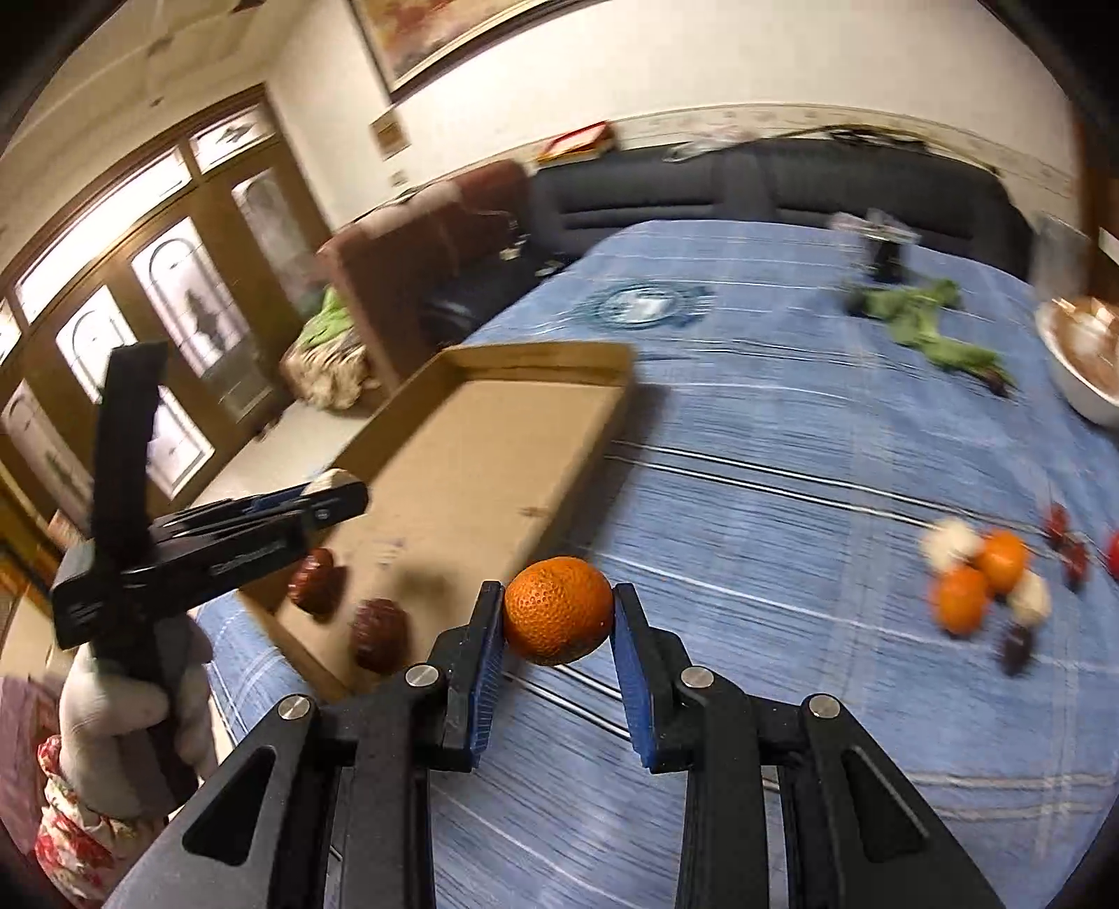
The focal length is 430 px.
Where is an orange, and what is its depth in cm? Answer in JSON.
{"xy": [558, 608], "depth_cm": 10.6}
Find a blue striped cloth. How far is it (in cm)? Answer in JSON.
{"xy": [770, 489], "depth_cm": 22.9}
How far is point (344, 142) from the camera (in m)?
1.983
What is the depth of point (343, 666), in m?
0.224
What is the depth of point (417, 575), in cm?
25.7
